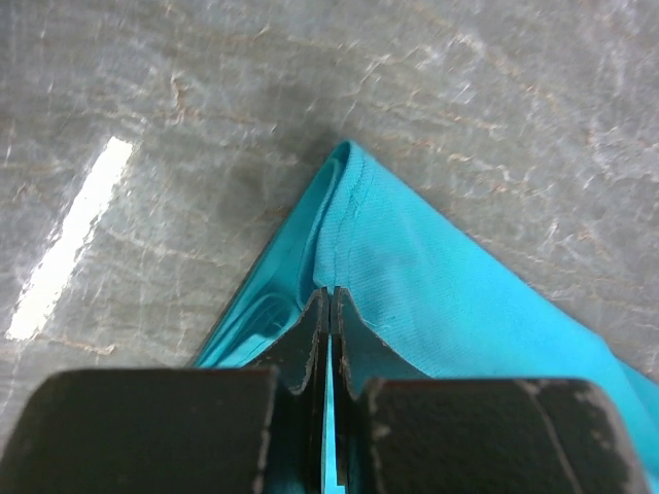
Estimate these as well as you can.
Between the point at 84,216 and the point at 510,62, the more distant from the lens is the point at 510,62.
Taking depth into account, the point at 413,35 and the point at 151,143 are 144 millimetres apart.
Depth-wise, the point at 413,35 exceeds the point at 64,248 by 35 millimetres.
